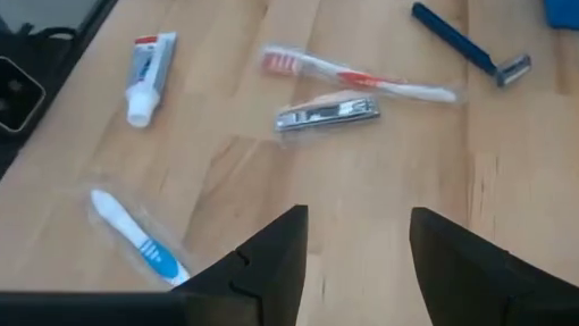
1. How far does the hand need to go straight ahead to be even with the metal nail clipper? Use centimetres. Format: JSON
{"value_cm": 17.2}
2. How far does the hand need to go straight ahead to be even with the blue razor? Use centimetres. Format: JSON
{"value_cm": 22.2}
3. How far does the hand need to go straight ahead to be even with the blue toothbrush at [136, 233]? Use centimetres. Format: JSON
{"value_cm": 10.7}
4. How far does the hand need to go straight ahead to be even with the toothpaste tube? Use centimetres. Format: JSON
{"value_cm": 19.9}
5. How far does the hand need to go straight ahead to be even with the red-and-white toothbrush at [358, 78]? Use centimetres. Format: JSON
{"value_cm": 20.4}
6. Left or right: which way must the jaws travel to line up with the toothpaste tube? Format: JSON
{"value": "left"}
7. From the wrist cam's point of view, where is the blue toothbrush at [136, 233] relative to the gripper's aim, horizontally and vertically? Use centimetres. Format: JSON Positive means right and down.
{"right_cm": -13.6, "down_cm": 7.3}
